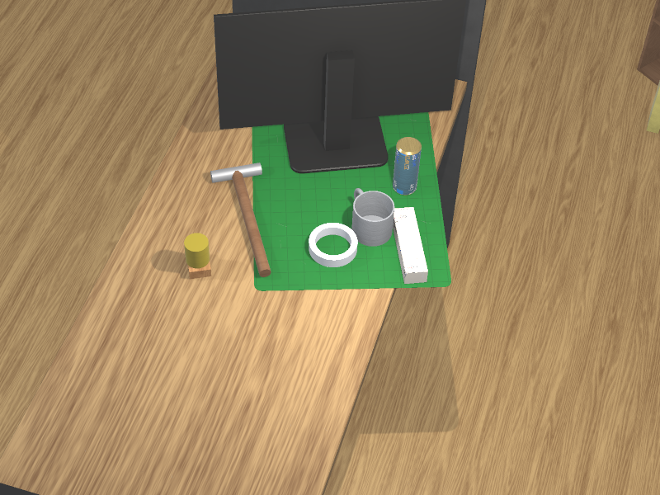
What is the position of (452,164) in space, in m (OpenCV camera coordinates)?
(0.314, -0.213, 3.326)

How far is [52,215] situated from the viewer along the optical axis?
3.613 meters

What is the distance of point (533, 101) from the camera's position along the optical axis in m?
3.957

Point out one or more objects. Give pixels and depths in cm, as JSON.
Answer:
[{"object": "hammer", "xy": [246, 209], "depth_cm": 275.9}, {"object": "cylinder", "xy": [196, 250], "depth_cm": 261.6}]

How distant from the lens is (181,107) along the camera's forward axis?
389.8 centimetres

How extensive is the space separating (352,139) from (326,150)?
0.233 ft

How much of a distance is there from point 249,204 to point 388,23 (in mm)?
482

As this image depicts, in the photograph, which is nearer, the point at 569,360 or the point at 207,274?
the point at 207,274

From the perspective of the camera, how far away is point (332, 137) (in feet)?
9.396

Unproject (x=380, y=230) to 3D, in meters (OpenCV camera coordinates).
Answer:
(0.106, -0.035, 2.700)

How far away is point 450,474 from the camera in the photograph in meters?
3.126

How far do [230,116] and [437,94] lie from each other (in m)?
0.456

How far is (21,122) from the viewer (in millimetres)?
3841

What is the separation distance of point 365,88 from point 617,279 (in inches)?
43.19

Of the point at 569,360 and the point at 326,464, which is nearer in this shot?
the point at 326,464

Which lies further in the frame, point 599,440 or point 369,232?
point 599,440

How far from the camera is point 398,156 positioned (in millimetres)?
2749

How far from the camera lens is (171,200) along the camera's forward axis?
280.3 centimetres
